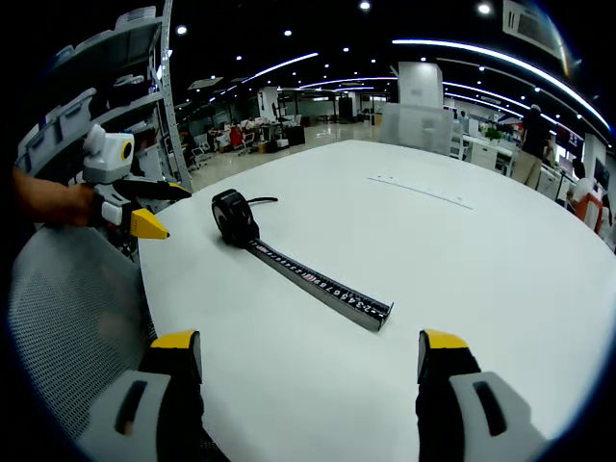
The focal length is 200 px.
> How far apart, point to point, are pixel (392,75) and the tape measure @ (233,217)?
1) 11 feet
2) 23 feet
3) 5 feet
4) 3 feet
2) 23 feet
> depth of the tape measure @ (233,217)
No need to be exact.
1 foot
> Tell me which of pixel (314,143) and pixel (339,234) is more distant from the lens.
1) pixel (339,234)
2) pixel (314,143)
2) pixel (314,143)
> Could you estimate how much farther pixel (300,84) is from the camera than pixel (392,75)?
1) 2 feet
2) 4 feet
3) 1 foot
4) 3 feet
4) 3 feet
> Give an estimate of the distance between pixel (339,234) and pixel (327,83).
1) 13 feet
2) 22 feet
3) 39 feet
2) 22 feet
